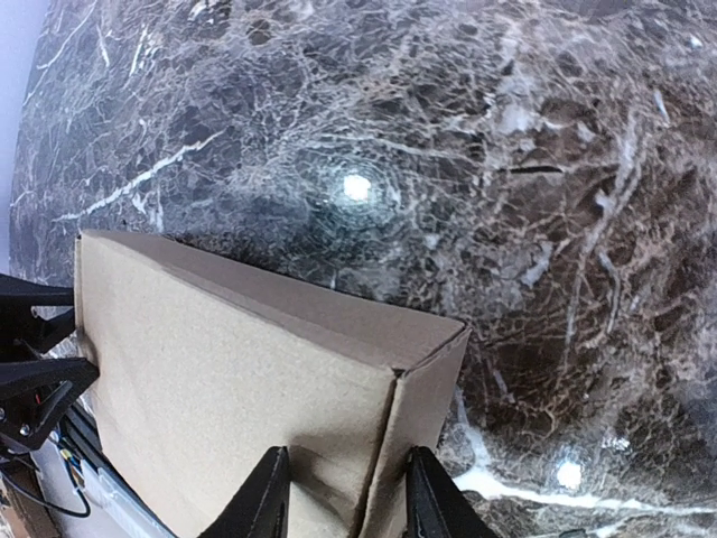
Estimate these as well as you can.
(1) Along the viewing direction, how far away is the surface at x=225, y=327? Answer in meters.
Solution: Approx. 0.104 meters.
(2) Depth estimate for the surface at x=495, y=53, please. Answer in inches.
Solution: Approx. 4.5 inches.
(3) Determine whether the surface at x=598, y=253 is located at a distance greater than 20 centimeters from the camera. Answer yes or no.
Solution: No.
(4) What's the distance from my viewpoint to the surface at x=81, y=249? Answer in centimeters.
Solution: Approx. 16.3 centimeters.
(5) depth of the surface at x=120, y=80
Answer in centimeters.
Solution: Approx. 23.6 centimeters.
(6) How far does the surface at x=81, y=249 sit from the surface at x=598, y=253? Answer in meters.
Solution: Approx. 0.223 meters.
